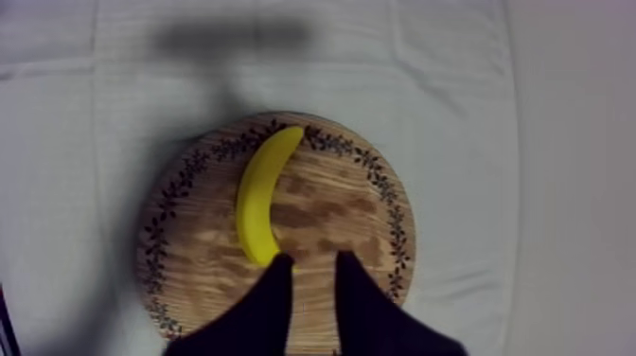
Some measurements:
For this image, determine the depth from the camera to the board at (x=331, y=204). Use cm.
38.8 centimetres
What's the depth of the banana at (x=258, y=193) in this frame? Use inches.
12.9 inches
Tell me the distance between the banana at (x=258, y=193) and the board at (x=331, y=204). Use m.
0.090 metres
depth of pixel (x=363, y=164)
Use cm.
39.1 centimetres
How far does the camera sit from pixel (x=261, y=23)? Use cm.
34.8 centimetres
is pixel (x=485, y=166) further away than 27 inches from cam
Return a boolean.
false
